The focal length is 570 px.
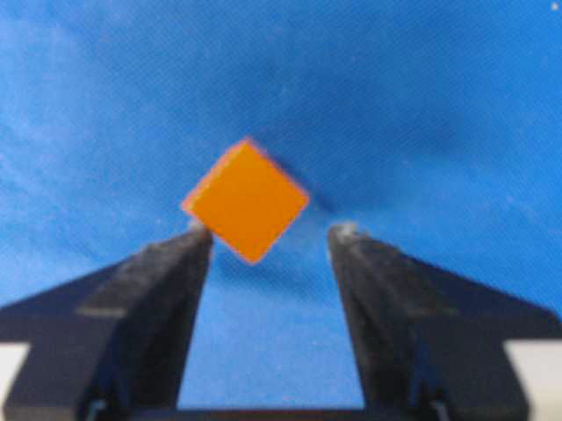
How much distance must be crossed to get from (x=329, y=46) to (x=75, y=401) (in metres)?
0.135

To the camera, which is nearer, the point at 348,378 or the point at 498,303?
the point at 498,303

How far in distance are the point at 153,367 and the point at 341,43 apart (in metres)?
0.114

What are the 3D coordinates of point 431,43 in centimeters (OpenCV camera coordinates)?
(4.9, -5.5, 18.0)

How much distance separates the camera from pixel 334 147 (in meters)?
0.185

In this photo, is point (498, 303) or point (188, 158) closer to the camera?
point (498, 303)

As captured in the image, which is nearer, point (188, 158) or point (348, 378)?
point (188, 158)

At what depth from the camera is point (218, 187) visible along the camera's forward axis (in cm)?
15.4

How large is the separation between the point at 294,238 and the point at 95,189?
0.216ft

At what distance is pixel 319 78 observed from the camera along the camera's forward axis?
0.589 ft

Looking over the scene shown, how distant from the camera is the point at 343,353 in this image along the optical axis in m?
0.200

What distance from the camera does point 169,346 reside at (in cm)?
12.5

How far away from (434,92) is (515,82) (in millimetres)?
28

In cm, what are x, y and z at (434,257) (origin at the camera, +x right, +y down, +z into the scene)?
(5.4, 1.3, 19.6)

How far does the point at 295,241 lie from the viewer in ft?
0.623

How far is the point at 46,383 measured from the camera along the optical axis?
0.077m

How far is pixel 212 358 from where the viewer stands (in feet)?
0.642

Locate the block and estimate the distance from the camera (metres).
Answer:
(247,200), 0.155 metres
